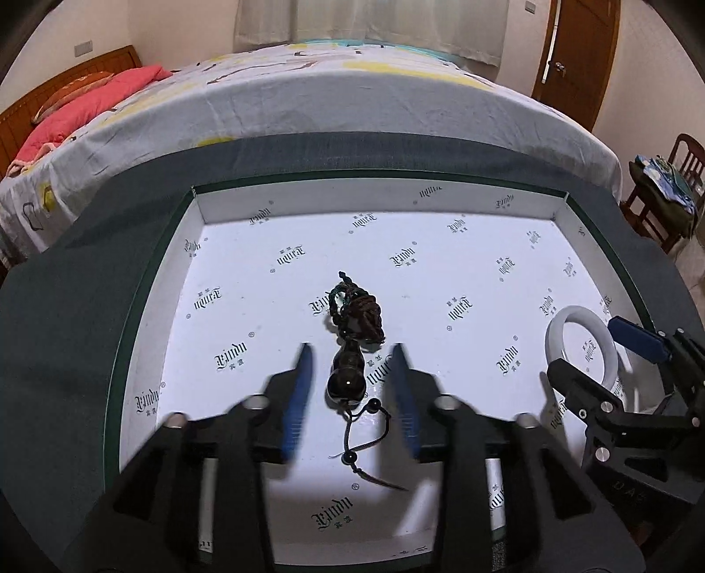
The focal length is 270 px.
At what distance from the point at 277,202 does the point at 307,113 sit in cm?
23.1

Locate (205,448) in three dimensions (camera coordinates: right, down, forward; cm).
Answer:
(-4.4, 4.9, 6.2)

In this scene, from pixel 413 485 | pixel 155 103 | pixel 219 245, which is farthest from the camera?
pixel 155 103

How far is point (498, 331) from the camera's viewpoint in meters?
0.14

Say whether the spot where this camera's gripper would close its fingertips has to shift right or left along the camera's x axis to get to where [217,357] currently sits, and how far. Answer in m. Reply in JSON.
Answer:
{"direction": "left", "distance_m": 0.069}

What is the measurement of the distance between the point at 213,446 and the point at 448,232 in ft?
0.61

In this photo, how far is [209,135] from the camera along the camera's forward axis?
0.32m

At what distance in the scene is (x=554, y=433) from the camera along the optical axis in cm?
10.0

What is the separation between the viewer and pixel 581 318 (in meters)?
0.14

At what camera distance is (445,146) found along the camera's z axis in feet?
1.03

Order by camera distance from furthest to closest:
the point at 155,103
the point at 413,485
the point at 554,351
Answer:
the point at 155,103 > the point at 554,351 > the point at 413,485

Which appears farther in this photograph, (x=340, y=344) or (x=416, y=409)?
(x=340, y=344)

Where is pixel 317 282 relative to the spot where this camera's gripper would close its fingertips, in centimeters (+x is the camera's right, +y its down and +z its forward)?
(-2.0, -3.6, 2.4)

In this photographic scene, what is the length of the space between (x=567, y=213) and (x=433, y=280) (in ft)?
0.56

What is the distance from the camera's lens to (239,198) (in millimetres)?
173

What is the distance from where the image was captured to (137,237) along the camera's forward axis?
0.18 m

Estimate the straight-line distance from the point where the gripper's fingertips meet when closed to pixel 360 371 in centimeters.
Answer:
1.8

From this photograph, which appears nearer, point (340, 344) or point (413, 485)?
point (413, 485)

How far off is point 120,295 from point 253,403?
15.3 centimetres

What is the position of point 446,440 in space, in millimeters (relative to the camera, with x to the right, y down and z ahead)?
(27, 45, 66)

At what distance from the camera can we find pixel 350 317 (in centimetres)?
12.9

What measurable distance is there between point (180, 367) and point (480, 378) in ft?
0.51

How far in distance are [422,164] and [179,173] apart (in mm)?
291

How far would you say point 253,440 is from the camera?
64 millimetres

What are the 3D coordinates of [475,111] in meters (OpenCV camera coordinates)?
(0.182, -0.259, 0.315)

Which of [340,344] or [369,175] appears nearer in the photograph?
[340,344]

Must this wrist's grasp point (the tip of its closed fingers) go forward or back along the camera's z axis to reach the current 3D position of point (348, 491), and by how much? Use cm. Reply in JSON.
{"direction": "back", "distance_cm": 4.1}
